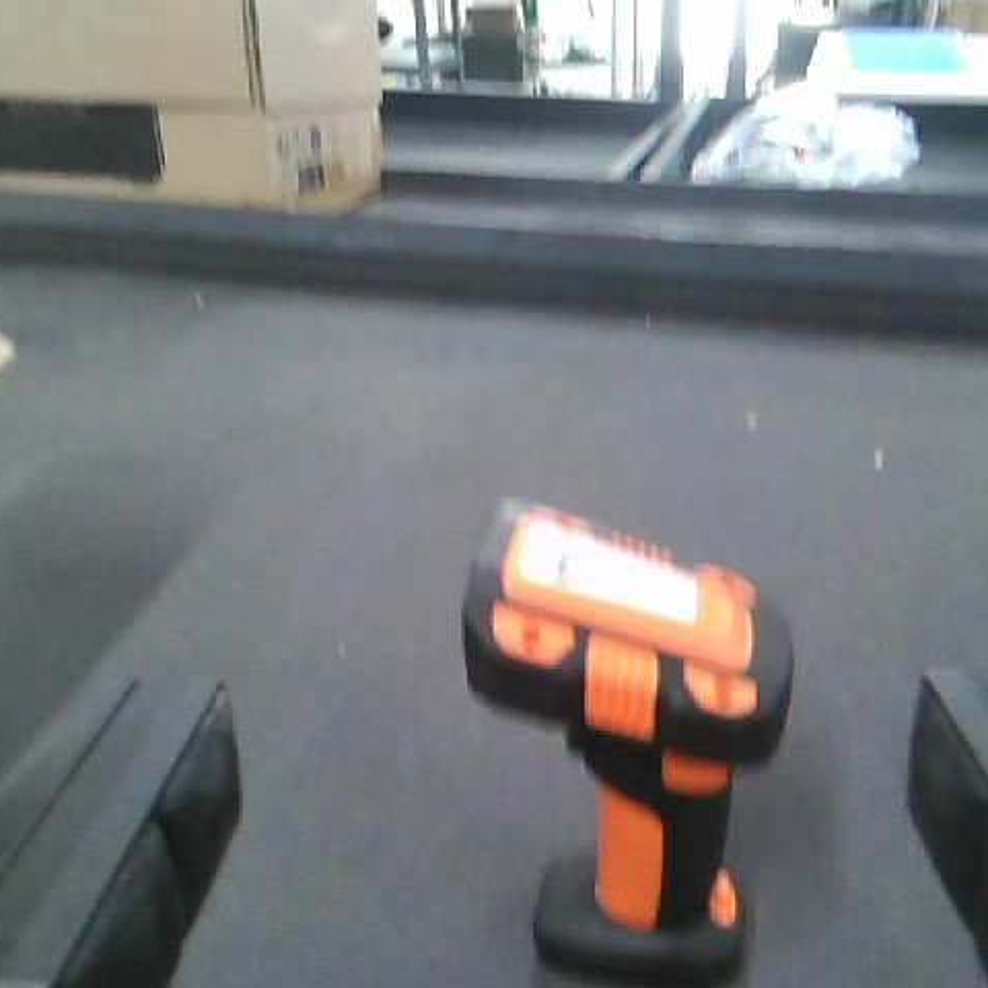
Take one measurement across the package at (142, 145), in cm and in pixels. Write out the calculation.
Actual span ≈ 8.9 cm
Edges: (141, 196), (143, 107)
Span in pixels = √((143 − 141)² + (196 − 107)²) = 89 px
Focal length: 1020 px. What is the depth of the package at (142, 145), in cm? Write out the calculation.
Distance from the camera = focal length × actual span / span in pixels = 1020 × 8.9 / 89 = 102.0 cm
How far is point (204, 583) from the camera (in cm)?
61.0
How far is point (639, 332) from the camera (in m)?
0.904
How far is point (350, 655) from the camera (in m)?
0.550
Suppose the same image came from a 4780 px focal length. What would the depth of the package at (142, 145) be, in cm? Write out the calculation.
Distance from the camera = focal length × actual span / span in pixels = 4780 × 8.9 / 89 = 478.0 cm
